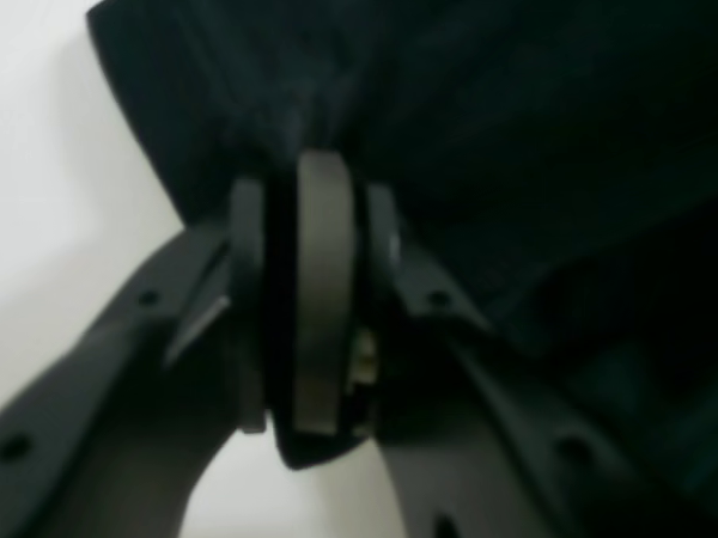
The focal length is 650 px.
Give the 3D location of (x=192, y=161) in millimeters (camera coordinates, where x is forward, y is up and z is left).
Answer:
(125, 21, 33)

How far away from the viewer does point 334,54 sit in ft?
0.395

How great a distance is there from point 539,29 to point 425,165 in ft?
0.105

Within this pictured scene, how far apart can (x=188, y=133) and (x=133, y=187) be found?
2.8 centimetres

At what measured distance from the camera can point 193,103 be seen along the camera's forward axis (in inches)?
4.77

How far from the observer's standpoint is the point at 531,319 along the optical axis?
136 millimetres

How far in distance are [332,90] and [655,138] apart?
0.061 meters

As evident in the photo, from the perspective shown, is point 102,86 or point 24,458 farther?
point 102,86

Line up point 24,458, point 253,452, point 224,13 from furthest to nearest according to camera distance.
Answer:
point 253,452
point 224,13
point 24,458

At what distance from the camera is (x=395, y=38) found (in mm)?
121

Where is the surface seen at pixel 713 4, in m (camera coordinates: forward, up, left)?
(0.117, 0.047, -0.062)

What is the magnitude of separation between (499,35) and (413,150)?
2.6cm

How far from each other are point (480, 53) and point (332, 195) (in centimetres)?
4.5

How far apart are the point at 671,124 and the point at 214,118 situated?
0.279 feet

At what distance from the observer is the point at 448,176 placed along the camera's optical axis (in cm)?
12.5

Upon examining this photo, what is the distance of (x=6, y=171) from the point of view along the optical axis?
0.485 feet

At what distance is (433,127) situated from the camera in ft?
0.401

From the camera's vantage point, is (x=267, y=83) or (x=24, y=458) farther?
(x=267, y=83)

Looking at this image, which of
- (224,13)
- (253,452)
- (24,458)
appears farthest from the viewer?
(253,452)

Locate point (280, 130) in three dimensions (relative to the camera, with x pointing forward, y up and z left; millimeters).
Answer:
(121, 26, 15)

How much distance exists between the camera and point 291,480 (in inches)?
6.62

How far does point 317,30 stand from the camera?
0.392ft
